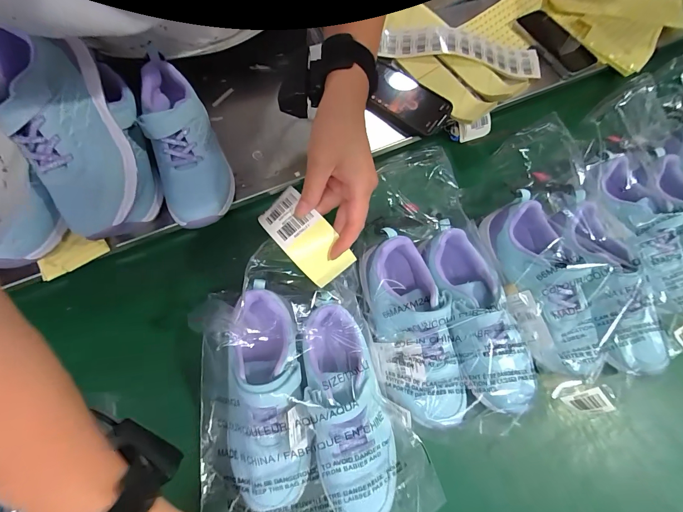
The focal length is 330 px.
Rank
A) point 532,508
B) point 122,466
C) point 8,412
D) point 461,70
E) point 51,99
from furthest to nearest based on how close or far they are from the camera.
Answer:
point 461,70, point 532,508, point 51,99, point 122,466, point 8,412

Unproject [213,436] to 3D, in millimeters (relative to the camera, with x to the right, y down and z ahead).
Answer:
(-149, 210, 386)

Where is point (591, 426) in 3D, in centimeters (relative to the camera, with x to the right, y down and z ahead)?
(31.3, 21.4, 41.5)

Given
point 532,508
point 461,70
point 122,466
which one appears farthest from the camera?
point 461,70

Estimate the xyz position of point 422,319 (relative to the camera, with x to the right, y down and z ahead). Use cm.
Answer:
(9.1, 7.1, 37.3)

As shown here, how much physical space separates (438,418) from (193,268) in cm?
37.2

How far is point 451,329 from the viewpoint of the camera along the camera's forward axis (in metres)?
0.392

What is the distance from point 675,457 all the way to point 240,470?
1.713 ft

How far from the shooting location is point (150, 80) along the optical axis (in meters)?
0.447

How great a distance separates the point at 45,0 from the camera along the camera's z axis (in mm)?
198

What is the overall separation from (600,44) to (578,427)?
0.655m

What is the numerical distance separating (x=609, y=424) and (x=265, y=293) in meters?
0.465

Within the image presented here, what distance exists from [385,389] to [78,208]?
0.401 metres

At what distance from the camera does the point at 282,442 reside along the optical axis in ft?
1.138

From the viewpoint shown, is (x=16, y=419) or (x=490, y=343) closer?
(x=16, y=419)

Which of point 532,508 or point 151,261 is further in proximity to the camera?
point 151,261

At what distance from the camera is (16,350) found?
0.730ft

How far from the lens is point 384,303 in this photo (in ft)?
1.321

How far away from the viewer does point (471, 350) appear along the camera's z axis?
0.395 m

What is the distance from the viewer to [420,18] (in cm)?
58.7

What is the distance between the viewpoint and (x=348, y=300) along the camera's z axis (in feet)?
1.345

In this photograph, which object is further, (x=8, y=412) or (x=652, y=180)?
(x=652, y=180)

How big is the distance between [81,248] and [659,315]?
0.741m
